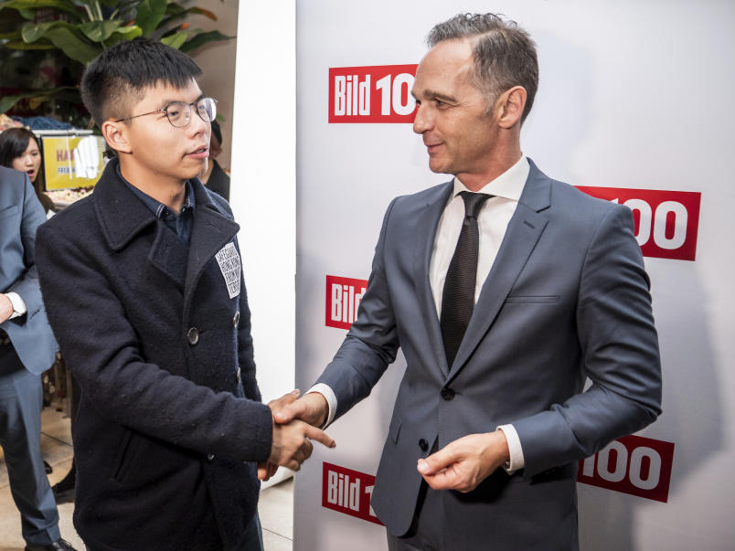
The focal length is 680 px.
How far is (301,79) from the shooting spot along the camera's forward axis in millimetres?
2347

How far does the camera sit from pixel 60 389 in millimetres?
4637

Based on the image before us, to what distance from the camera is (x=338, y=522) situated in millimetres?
2512

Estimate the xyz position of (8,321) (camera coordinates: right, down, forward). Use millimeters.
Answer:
(-1440, 183, 2675)

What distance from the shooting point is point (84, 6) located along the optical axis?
211 inches

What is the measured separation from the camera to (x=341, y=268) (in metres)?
2.37

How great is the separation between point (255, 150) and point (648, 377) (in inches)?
80.5

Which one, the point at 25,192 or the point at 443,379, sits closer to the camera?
the point at 443,379

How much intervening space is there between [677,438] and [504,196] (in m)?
0.98

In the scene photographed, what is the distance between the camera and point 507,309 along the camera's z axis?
4.57 ft

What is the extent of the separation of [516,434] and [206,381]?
70 centimetres

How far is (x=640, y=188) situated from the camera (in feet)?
6.21

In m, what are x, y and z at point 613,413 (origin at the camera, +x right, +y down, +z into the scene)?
(0.49, 0.27, 1.35)

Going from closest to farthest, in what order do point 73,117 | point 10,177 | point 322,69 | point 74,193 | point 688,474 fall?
point 688,474
point 322,69
point 10,177
point 74,193
point 73,117

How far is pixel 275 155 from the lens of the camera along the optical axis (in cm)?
292

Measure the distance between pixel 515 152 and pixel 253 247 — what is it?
5.78 feet

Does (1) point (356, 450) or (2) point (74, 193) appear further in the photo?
(2) point (74, 193)

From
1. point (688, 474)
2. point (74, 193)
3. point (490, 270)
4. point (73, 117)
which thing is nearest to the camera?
point (490, 270)

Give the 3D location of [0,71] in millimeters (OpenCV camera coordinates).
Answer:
(-2963, -1646, 5378)

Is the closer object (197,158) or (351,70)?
(197,158)

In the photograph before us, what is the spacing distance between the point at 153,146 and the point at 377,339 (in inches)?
28.2

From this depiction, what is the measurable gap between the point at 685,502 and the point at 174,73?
1808 millimetres

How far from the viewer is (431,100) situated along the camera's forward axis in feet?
4.95
